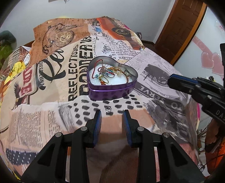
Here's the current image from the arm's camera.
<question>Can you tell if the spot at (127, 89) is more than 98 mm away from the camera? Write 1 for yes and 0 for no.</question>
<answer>1</answer>
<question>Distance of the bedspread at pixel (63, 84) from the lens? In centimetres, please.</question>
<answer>16.8 cm</answer>
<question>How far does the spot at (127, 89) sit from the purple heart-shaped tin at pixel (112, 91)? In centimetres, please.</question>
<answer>3.3 cm</answer>
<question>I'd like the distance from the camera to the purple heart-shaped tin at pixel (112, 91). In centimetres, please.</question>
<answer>13.8 cm</answer>
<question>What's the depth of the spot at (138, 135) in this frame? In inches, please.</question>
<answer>2.8 in</answer>
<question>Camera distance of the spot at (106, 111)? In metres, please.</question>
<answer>0.138 m</answer>
